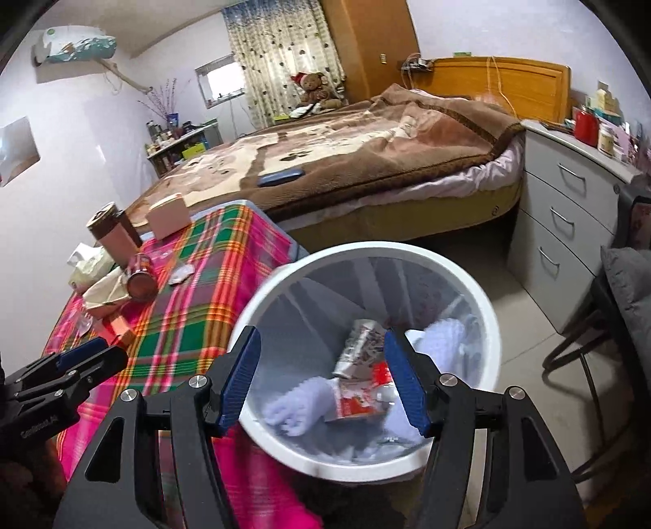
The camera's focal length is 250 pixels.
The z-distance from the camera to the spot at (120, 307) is 313 mm.
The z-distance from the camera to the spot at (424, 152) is 625 mm.
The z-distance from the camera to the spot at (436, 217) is 640 mm.
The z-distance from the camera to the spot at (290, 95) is 2098 mm.
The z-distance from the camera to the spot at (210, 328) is 243 mm.
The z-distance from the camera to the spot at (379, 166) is 590 mm.
